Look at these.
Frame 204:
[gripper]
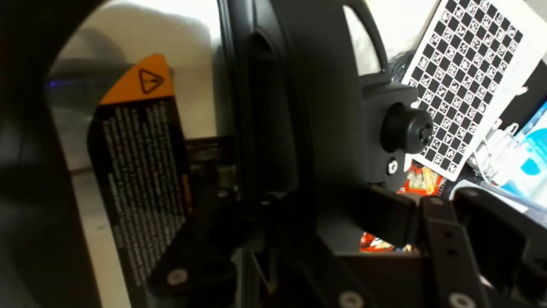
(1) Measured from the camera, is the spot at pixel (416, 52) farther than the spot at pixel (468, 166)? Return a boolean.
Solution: false
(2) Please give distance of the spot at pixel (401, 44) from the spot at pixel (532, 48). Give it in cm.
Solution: ~26.7 centimetres
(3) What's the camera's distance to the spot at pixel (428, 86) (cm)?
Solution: ~51.3 centimetres
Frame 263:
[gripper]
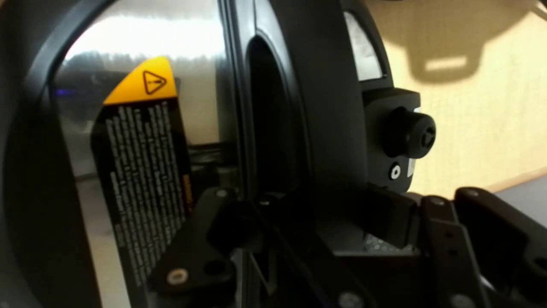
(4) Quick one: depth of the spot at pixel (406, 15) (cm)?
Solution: ~34.5 centimetres
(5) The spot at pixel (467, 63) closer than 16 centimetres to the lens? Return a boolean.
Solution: false
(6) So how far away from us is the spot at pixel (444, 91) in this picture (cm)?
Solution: ~37.8 centimetres
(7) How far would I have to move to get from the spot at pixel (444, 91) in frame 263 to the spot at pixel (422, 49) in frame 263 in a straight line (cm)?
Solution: ~6.0 centimetres
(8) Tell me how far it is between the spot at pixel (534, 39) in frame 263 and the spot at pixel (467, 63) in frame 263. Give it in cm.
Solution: ~8.6 centimetres
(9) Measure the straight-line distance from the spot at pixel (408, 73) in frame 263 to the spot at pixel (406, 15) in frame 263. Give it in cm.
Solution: ~6.3 centimetres
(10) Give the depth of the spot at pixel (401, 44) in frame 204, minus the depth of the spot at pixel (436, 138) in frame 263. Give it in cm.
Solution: 11.1 centimetres
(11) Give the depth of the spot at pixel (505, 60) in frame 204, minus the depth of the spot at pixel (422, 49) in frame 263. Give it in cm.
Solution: 19.5 centimetres
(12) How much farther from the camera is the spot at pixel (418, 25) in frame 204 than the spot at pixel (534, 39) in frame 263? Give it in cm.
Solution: 12.5 centimetres
